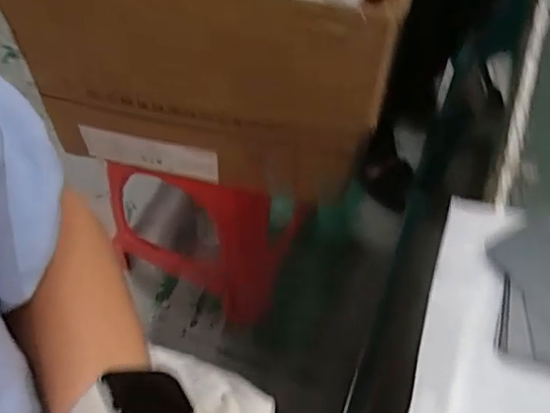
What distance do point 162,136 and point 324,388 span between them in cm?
55.1

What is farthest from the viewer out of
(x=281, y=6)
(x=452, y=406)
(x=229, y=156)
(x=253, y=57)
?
(x=229, y=156)

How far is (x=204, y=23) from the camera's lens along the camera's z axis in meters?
0.539

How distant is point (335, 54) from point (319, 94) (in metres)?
0.059

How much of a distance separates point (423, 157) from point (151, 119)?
745 millimetres

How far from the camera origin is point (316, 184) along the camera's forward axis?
77.2cm

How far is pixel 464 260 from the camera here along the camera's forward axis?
1.264 ft

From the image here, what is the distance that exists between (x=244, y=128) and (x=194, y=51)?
12.4 centimetres

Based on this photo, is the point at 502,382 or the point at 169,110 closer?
the point at 502,382

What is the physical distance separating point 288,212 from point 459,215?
77.9cm

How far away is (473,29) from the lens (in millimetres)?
811

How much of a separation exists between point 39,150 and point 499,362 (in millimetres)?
299

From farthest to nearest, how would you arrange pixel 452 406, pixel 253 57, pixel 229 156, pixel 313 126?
pixel 229 156
pixel 313 126
pixel 253 57
pixel 452 406

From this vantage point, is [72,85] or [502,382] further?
[72,85]

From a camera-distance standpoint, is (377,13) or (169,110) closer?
(377,13)

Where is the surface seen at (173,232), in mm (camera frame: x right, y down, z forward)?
(-236, 60, 1328)

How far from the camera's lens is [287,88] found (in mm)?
587

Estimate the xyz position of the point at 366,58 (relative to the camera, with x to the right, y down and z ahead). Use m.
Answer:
(0.086, -0.138, 0.537)

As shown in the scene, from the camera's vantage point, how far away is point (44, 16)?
59.0 cm

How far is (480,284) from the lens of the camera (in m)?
0.378

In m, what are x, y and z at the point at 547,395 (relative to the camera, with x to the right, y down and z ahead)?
(0.166, 0.115, 0.342)

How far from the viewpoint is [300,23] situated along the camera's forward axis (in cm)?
50.9

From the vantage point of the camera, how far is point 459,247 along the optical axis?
389 mm
